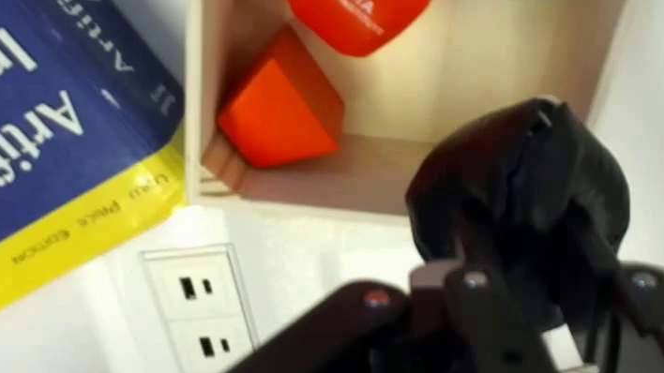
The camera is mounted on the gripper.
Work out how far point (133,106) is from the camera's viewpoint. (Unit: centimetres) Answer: 24.3 cm
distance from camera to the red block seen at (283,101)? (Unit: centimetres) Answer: 23.7 cm
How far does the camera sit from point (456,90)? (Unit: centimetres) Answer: 27.3 cm
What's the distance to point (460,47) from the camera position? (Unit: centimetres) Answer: 26.4 cm
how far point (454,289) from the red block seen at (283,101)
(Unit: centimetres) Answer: 13.0 cm
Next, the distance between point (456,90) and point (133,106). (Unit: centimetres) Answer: 12.2 cm
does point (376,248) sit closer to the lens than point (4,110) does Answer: no
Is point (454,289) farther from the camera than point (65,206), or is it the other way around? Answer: point (65,206)
